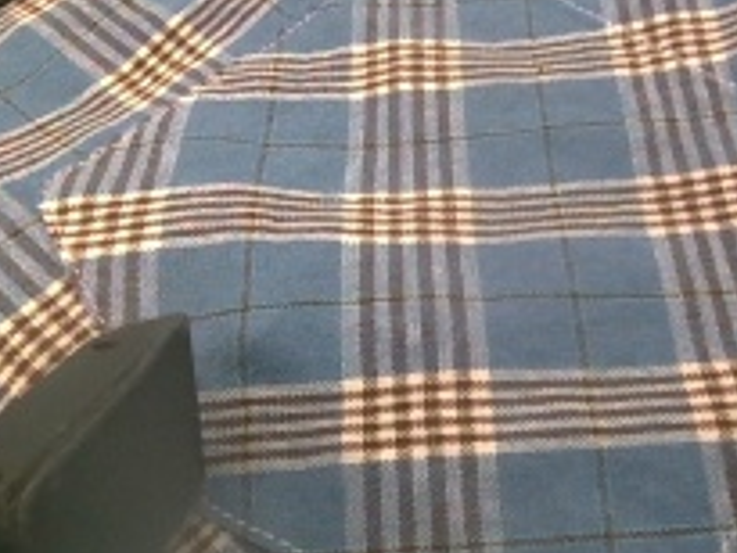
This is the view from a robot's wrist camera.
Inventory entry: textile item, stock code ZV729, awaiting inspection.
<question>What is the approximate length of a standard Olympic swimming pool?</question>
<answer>50 metres</answer>
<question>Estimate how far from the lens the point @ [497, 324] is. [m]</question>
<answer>It's about 0.125 meters away.</answer>
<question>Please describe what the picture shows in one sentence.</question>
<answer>The picture shows a close view of blue plaid fabric with brown, grey and cream stripes.</answer>
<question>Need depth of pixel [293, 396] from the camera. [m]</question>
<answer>It's 0.123 meters away.</answer>
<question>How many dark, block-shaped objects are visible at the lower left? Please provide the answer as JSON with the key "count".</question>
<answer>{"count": 1}</answer>
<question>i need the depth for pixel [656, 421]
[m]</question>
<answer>Somewhere near 0.114 meters.</answer>
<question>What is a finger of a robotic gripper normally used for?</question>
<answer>It is normally used for grasping and holding objects.</answer>
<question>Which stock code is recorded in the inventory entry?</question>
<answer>The recorded stock code is ZV729.</answer>
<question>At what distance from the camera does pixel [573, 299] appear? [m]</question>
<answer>It's 0.126 meters away.</answer>
